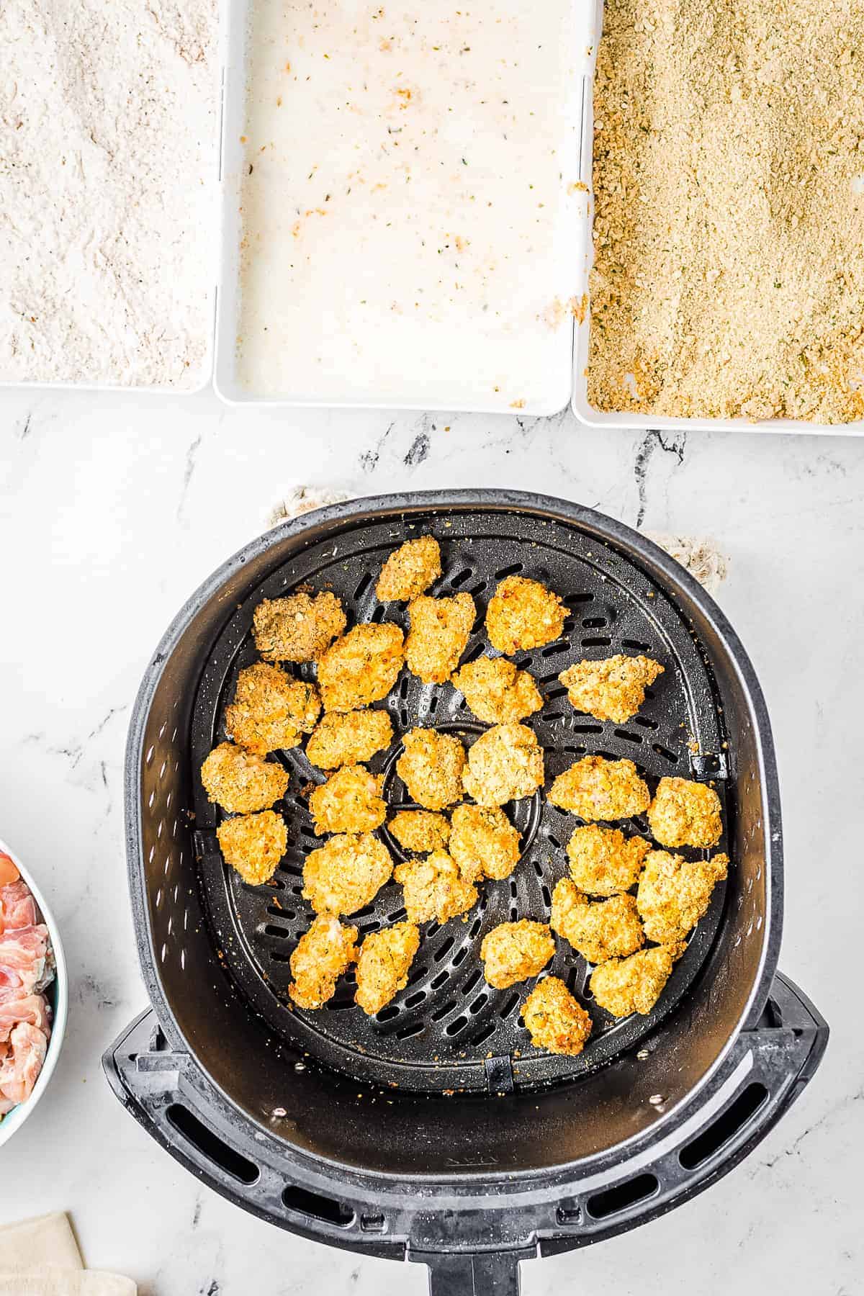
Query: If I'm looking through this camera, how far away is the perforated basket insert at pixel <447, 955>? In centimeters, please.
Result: Roughly 57.9 centimeters
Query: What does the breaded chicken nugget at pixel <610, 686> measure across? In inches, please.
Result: Roughly 1.0 inches
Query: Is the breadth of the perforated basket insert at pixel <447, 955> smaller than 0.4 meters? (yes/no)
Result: Yes
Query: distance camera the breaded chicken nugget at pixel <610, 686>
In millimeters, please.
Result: Roughly 558 millimeters
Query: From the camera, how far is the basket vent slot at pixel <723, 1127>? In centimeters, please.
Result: Roughly 50.5 centimeters
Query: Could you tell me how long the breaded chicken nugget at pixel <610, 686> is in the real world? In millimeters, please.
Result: Roughly 37 millimeters
